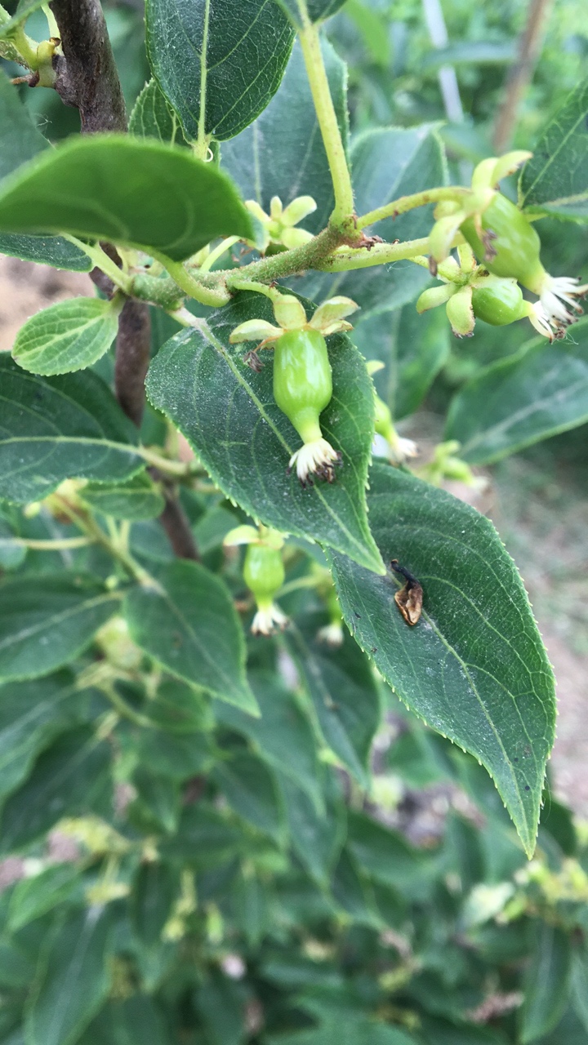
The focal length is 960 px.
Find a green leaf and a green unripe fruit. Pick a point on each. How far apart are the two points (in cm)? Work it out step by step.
Green leaf: pixel (456, 634), depth ≈ 14.2 cm
Green unripe fruit: pixel (302, 380), depth ≈ 12.6 cm
Offset in the image plane ≈ 4.2 cm
Depth offset = 14.2 − 12.6 = 1.6 cm
Distance = √(offset in the image plane² + depth offset²) = √(4.2² + 1.6²) = 4.5 cm
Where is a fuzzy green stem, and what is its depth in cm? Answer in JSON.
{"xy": [327, 122], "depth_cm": 11.9}
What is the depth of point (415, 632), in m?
0.14
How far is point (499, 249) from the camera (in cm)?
11.4
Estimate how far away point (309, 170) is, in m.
0.19
